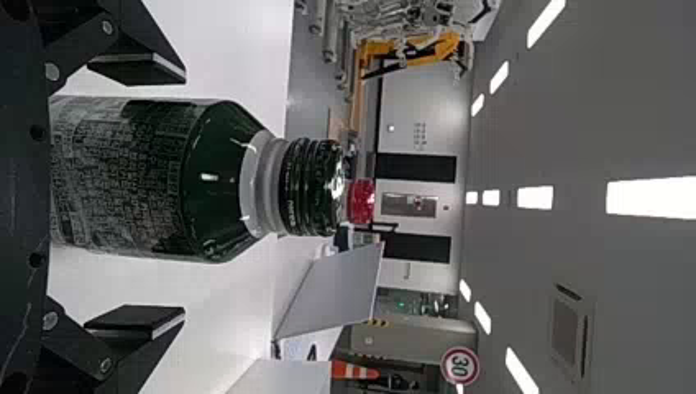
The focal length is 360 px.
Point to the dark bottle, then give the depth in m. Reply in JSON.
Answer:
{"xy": [155, 176], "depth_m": 0.122}

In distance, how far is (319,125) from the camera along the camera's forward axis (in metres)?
4.14

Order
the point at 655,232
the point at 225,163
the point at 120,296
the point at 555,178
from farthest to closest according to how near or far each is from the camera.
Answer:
the point at 555,178 → the point at 655,232 → the point at 120,296 → the point at 225,163

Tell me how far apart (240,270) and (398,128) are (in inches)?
408.39

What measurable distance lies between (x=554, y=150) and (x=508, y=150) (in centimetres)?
214.9

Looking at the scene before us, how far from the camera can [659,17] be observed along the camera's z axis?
8.962ft

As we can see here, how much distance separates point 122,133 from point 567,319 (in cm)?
444.3

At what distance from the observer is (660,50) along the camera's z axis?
2.66m

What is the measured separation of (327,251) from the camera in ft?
4.35

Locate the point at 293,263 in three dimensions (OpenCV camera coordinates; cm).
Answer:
(-15.3, 18.7, 98.2)

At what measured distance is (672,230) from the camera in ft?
7.74

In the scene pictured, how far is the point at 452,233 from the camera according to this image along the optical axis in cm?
1029.5

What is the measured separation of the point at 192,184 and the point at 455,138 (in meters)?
10.67

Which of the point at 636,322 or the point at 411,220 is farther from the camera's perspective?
the point at 411,220

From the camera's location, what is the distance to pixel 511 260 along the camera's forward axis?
18.836 ft

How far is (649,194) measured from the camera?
2.58 metres

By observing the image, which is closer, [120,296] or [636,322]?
[120,296]

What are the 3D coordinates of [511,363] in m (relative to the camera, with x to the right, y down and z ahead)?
(2.397, 2.477, 5.190)
